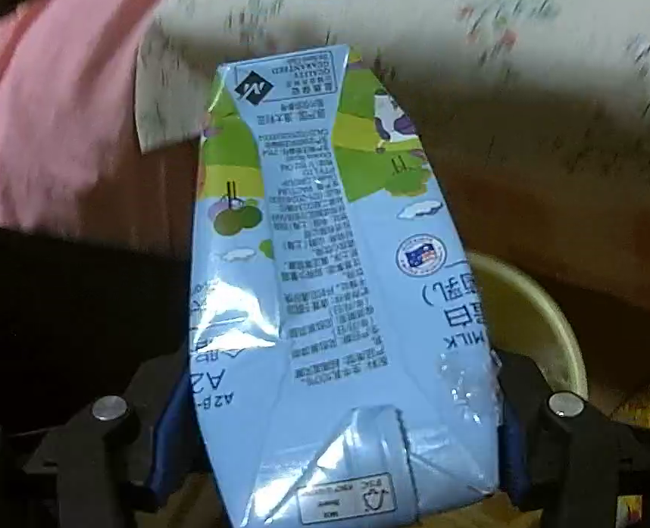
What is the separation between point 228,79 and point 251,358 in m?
0.087

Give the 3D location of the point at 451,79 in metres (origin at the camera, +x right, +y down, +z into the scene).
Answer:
(0.048, -0.069, 0.161)

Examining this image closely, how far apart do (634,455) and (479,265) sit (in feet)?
0.760

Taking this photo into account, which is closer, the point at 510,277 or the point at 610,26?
the point at 610,26

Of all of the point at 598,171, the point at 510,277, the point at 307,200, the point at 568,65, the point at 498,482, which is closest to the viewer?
the point at 498,482

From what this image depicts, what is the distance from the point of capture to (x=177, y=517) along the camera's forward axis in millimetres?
520

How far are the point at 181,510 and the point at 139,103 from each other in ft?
1.617

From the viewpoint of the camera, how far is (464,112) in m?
0.173

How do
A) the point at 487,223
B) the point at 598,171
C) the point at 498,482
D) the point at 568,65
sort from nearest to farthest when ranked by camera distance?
the point at 498,482, the point at 568,65, the point at 598,171, the point at 487,223

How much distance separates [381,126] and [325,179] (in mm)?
23

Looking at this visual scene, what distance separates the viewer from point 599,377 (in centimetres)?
42.7

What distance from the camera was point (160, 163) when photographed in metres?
0.320

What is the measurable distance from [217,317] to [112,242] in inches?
10.29

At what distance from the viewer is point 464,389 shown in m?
0.084

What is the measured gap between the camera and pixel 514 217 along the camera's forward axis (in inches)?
11.10

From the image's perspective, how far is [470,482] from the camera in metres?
0.076

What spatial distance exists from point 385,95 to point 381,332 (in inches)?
2.79

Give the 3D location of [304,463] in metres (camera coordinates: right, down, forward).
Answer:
(-0.004, 0.037, 0.080)

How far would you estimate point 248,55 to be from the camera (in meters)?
0.227

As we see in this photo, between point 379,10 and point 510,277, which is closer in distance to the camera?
point 379,10

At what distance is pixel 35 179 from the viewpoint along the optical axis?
27.1 cm

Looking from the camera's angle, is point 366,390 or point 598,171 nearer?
point 366,390

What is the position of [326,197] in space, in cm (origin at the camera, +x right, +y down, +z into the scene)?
(0.0, -1.6, 10.9)
